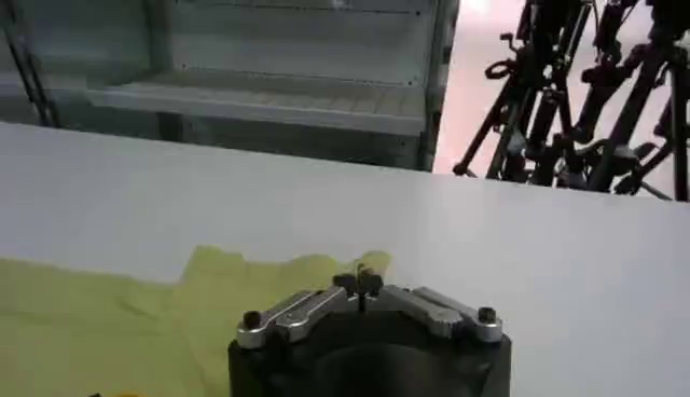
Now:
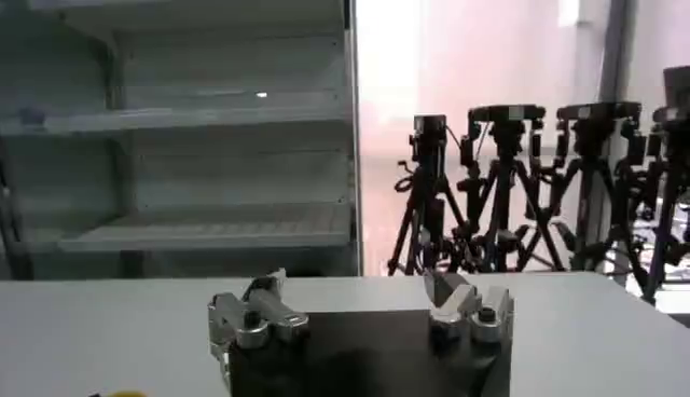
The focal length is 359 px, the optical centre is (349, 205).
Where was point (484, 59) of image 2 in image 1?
out of view
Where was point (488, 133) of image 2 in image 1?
[646, 2]
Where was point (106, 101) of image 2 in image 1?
out of view
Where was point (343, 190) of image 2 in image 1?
[418, 69]
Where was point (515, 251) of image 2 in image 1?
[628, 174]
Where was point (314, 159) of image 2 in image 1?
[386, 23]
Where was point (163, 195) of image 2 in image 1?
[203, 54]
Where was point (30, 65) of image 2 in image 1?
out of view
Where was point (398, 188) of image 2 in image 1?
[490, 74]
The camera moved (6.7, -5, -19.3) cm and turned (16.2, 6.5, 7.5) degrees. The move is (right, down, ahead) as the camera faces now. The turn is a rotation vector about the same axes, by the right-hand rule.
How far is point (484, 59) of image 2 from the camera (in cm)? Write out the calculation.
In image 1: out of view, so can't triangulate
Estimated depth ≈ 145.4 cm
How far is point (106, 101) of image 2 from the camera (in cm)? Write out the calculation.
In image 1: out of view, so can't triangulate
Estimated depth ≈ 132.2 cm
